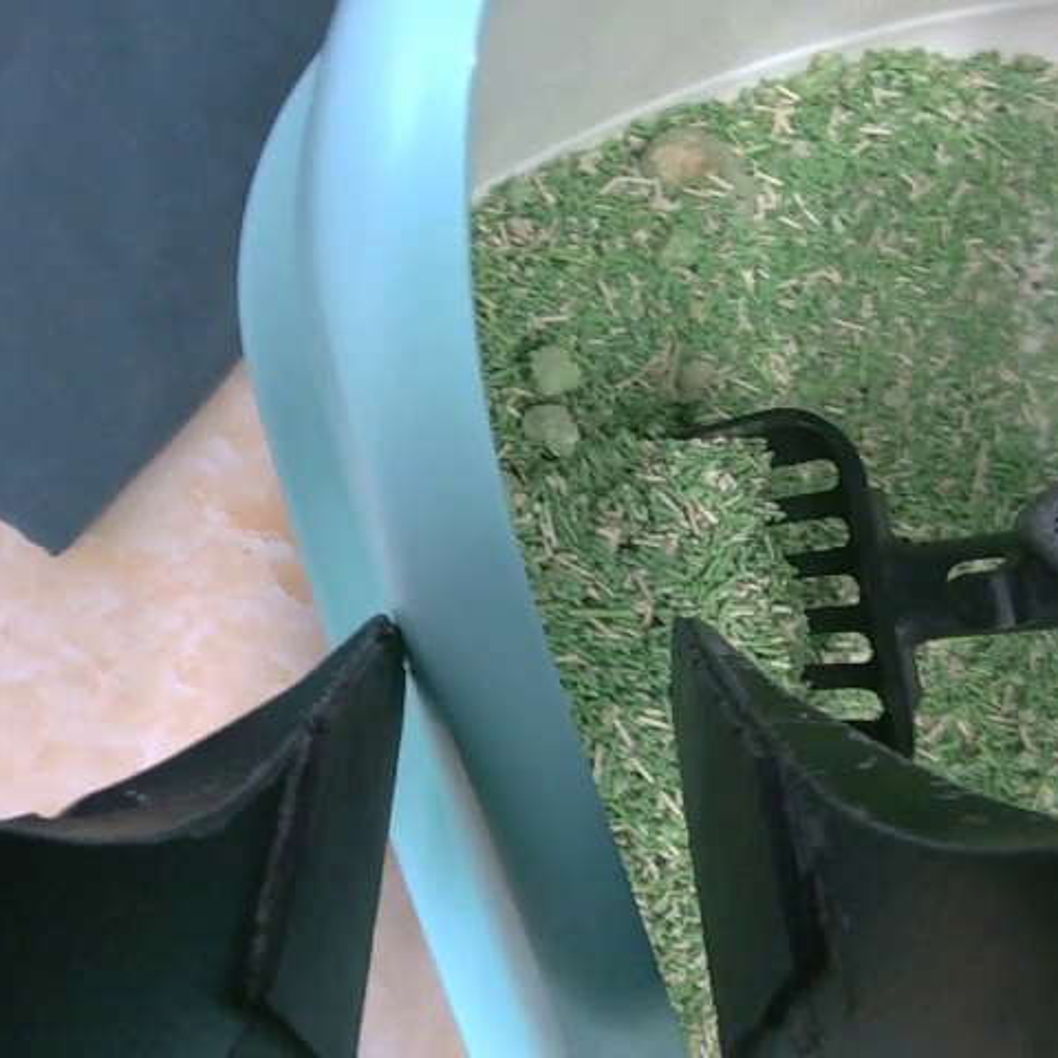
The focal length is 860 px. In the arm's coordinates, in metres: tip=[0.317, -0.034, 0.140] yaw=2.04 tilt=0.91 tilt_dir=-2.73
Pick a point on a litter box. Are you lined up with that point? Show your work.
Litter box: pixel (428, 100)
Where the gripper would land, going straight down: (541, 641)
Error right in the picture ≈ -0.017 m
Error up in the picture ≈ 0.069 m
Picture right, in the arm's axes = (cos(yaw), sin(yaw)) = (cos(2.04), sin(2.04)) = (-0.452, 0.892)
Picture up, in the arm's axes = (-sin(yaw), cos(yaw)) = (-0.892, -0.452)
Move = error right × picture right + error up × picture up = -0.017 × (-0.452, 0.892) + 0.069 × (-0.892, -0.452) = (-0.054, -0.046) m
Target = tip + move = (0.317, -0.034) + (-0.054, -0.046) = (0.263, -0.080) m
Distance to move = √((-0.054)² + (-0.046)²) = 0.071 m
Lined up (within 0.02 m)? 0.071 ≥ 0.02, so no
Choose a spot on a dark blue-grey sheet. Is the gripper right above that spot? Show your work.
Dark blue-grey sheet: pixel (36, 166)
Where the gripper would land, going straight down: (541, 641)
Error right in the picture ≈ -0.132 m
Error up in the picture ≈ 0.121 m
Picture right, in the arm's axes = (cos(yaw), sin(yaw)) = (cos(2.04), sin(2.04)) = (-0.452, 0.892)
Picture up, in the arm's axes = (-sin(yaw), cos(yaw)) = (-0.892, -0.452)
Move = error right × picture right + error up × picture up = -0.132 × (-0.452, 0.892) + 0.121 × (-0.892, -0.452) = (-0.048, -0.172) m
Target = tip + move = (0.317, -0.034) + (-0.048, -0.172) = (0.269, -0.206) m
Distance to move = √((-0.048)² + (-0.172)²) = 0.179 m
Lined up (within 0.02 m)? 0.179 ≥ 0.02, so no
